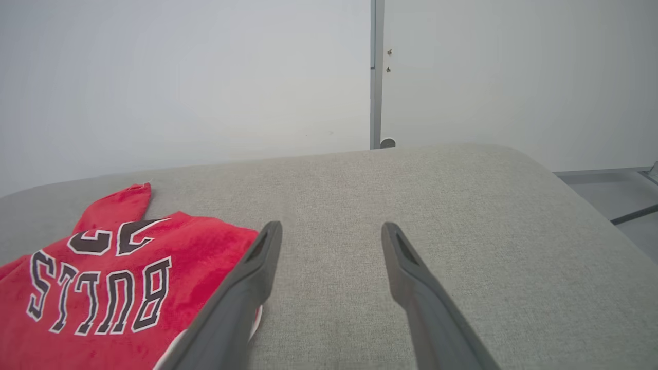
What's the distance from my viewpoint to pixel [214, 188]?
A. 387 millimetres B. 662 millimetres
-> A
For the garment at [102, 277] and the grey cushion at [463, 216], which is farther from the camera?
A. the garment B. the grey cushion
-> B
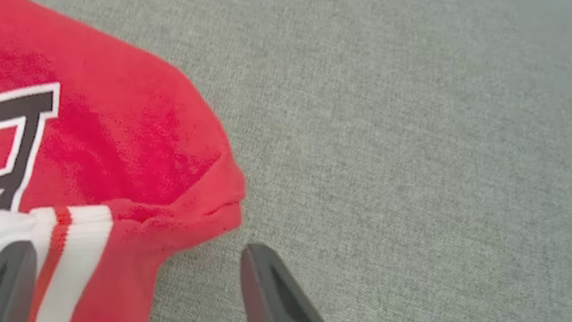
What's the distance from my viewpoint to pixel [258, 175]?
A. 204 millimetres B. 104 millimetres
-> A
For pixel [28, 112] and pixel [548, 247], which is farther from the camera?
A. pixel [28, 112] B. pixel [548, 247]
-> B
